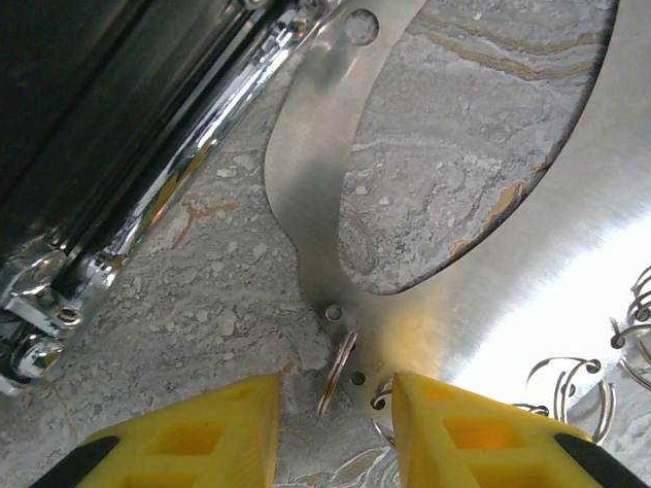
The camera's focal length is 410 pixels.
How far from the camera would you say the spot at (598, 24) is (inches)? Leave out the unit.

4.1

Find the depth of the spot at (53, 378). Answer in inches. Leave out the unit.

4.5

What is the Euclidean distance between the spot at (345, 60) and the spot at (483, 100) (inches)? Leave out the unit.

1.5

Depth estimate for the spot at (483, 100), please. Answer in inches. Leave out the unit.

4.2

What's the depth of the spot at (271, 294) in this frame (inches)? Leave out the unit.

4.4

